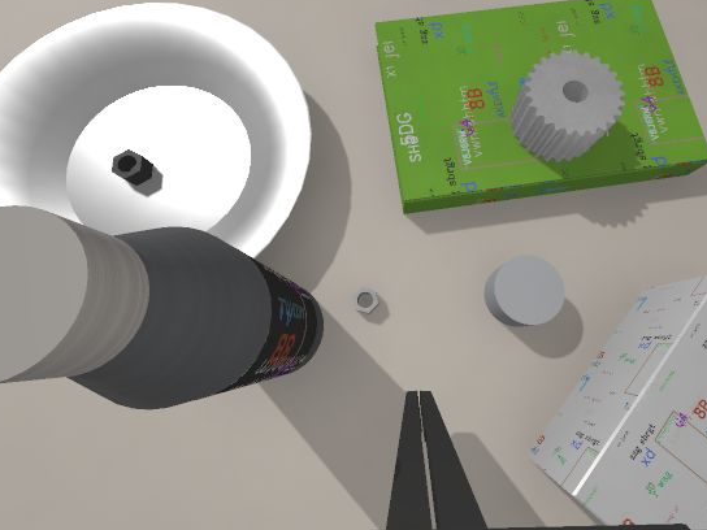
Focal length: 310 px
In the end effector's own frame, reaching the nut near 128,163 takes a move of 16.5 cm left, 10.3 cm up and 7.7 cm forward.
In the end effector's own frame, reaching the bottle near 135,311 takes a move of 6.1 cm left, 6.7 cm up and 6.1 cm back.
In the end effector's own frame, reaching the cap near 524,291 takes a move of 5.5 cm right, 4.0 cm up and 2.8 cm forward.
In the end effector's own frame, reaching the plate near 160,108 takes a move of 15.5 cm left, 13.7 cm up and 9.9 cm forward.
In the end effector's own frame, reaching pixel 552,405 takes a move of 7.3 cm right, 2.0 cm down and 1.7 cm forward.
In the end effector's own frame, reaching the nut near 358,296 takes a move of 3.0 cm left, 3.3 cm up and 4.0 cm forward.
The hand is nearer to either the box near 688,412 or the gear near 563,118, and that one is the box.
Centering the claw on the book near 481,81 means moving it 4.2 cm right and 15.0 cm up.
